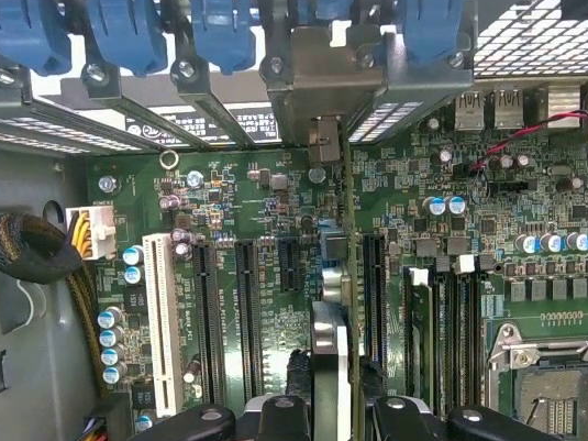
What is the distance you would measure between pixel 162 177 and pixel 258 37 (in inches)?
5.01

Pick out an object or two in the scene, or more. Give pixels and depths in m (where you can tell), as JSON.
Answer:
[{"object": "green motherboard", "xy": [234, 187], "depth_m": 0.210}, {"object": "blue latches", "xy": [223, 22], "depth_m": 0.086}, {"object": "processor socket", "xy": [558, 386], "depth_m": 0.211}, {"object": "gpu", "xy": [333, 331]}]

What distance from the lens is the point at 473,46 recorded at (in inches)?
3.91

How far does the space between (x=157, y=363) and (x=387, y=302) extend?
114 mm

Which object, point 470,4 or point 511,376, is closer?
point 470,4

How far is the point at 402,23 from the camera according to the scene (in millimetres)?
88

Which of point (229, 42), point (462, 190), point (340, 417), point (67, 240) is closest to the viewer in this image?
point (229, 42)

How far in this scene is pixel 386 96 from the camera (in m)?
0.106

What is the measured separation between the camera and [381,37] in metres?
0.096

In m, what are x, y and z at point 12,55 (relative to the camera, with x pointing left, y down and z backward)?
(0.056, -0.033, -0.089)

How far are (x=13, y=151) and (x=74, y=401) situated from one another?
0.114 meters

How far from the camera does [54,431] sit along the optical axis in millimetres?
184

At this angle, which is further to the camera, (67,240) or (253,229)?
(253,229)

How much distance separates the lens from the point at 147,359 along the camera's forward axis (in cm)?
21.4

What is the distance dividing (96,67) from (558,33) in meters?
0.126

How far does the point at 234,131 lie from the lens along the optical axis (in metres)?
0.163

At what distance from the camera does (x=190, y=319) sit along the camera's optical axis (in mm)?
213

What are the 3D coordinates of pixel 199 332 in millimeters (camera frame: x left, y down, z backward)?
(46, 55, -213)
